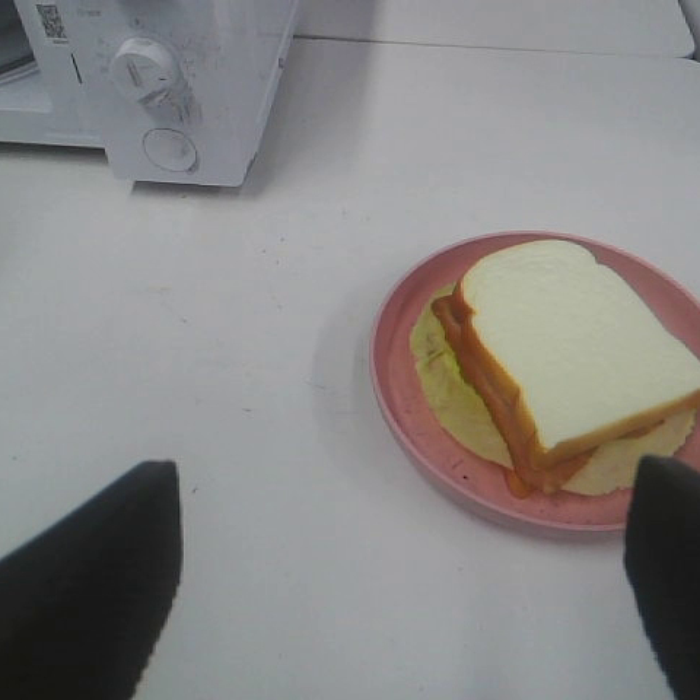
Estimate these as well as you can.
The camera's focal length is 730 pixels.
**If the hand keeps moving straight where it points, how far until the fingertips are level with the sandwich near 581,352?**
That'd be 9.7 inches.

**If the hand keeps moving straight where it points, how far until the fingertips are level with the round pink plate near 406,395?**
That'd be 10.5 inches.

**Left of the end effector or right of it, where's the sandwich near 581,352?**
My answer: right.

